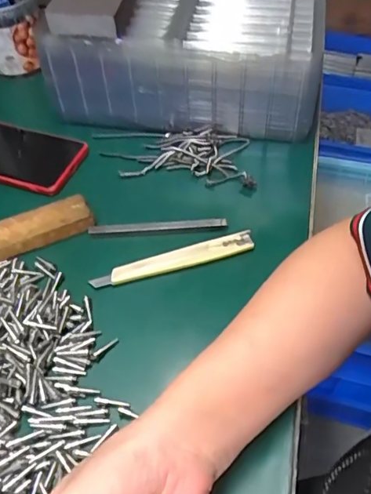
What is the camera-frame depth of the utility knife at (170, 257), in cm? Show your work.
Opposite edges: (89, 283), (252, 239)
Actual size parallel to the image plane ≈ 14.6 cm
Size in the image = sqrt((252 - 89)^2 + (283 - 239)^2) = 169 px
Focal length ≈ 490 px
Distance = focal length * actual size / size in the image = 490 * 14.6 / 169 = 42.3 cm
